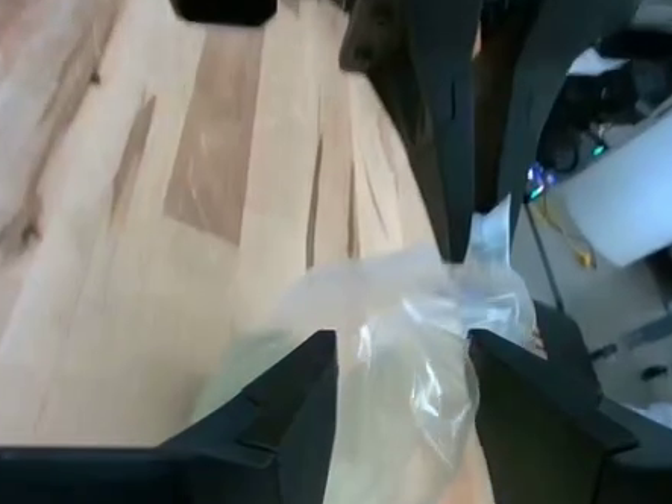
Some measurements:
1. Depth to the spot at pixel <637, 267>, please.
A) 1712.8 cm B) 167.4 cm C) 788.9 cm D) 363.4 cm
D)
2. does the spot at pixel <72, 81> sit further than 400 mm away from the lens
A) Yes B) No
B)
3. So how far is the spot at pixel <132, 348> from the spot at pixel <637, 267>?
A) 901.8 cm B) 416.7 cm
B)
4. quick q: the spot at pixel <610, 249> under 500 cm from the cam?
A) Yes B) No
A)
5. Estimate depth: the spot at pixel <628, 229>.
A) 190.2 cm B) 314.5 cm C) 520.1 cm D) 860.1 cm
B)
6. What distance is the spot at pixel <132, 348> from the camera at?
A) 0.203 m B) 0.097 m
A)
